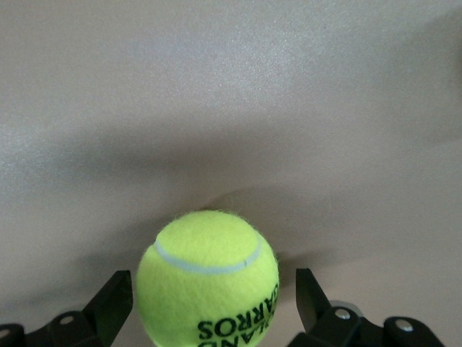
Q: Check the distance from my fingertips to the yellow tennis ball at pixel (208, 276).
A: Approximately 57 millimetres
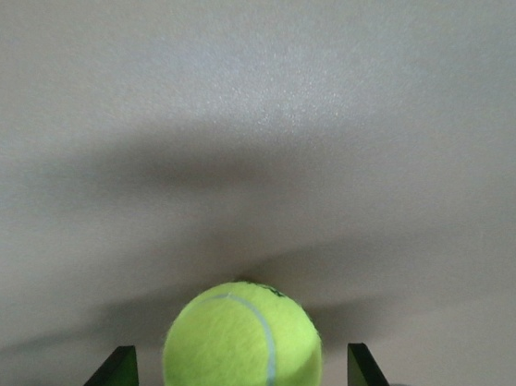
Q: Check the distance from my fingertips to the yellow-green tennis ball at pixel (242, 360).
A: Approximately 36 millimetres
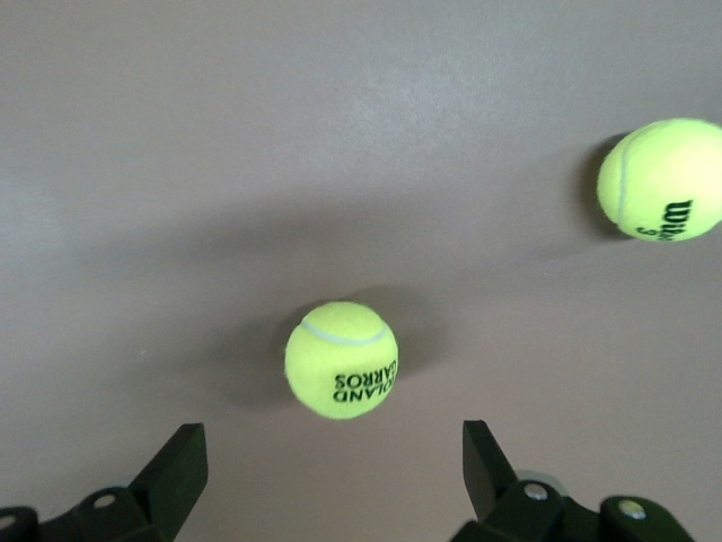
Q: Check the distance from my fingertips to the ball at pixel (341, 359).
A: Approximately 75 millimetres
